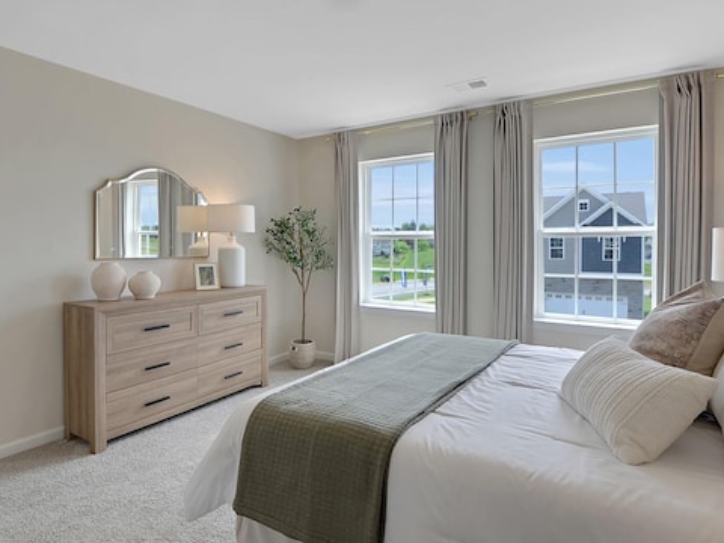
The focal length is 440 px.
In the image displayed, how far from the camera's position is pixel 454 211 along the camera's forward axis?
3.98 meters

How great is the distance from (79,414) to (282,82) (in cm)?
264

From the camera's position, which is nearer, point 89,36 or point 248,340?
point 89,36

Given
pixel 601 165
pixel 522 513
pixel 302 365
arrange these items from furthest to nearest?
pixel 302 365 > pixel 601 165 > pixel 522 513

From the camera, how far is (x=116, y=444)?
2796 mm

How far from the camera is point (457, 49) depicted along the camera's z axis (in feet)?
9.02

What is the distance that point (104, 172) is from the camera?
3.17 meters

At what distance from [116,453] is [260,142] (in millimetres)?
3036

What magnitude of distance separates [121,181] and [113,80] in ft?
2.34

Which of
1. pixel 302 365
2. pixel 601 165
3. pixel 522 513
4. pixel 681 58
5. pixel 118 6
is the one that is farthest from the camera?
pixel 302 365

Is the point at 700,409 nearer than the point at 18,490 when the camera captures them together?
Yes

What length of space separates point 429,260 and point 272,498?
3185 mm

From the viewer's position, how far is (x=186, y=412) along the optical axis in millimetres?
3314

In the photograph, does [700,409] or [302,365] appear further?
[302,365]

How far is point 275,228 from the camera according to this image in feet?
15.1

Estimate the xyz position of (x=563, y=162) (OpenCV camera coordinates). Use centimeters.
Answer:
(167, -91, 371)

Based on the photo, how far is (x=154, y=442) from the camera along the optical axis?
2826mm

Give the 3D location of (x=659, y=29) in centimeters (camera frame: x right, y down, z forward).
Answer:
(167, -136, 251)

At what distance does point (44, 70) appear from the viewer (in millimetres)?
2808

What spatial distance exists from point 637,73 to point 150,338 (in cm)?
384

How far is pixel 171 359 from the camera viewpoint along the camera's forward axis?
3.13 meters

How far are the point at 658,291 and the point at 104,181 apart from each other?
13.6 feet

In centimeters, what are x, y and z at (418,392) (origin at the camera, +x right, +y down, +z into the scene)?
(22, 48, 177)
